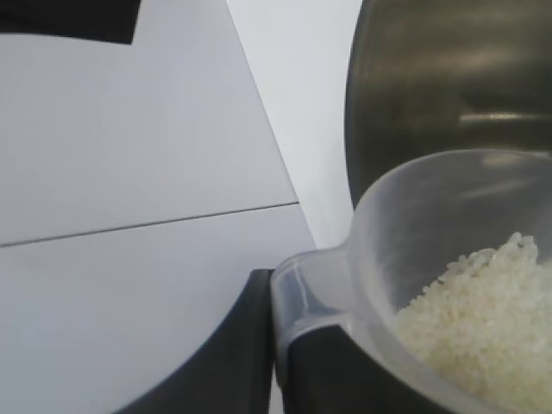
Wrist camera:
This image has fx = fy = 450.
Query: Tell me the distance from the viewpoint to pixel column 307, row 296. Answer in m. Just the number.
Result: 0.101
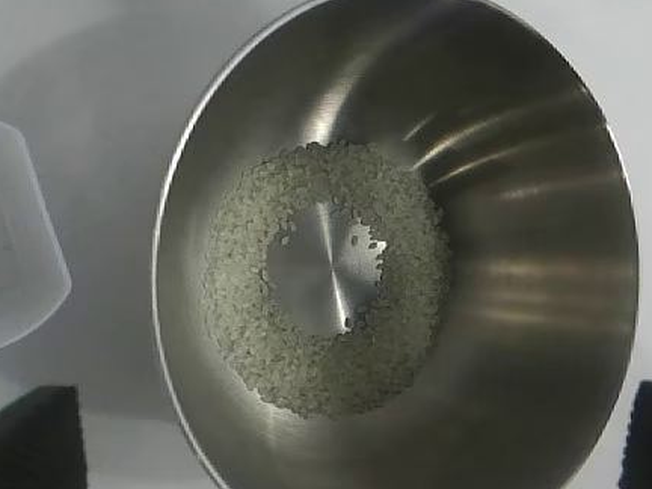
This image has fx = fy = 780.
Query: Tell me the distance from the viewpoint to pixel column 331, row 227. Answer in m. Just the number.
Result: 0.378
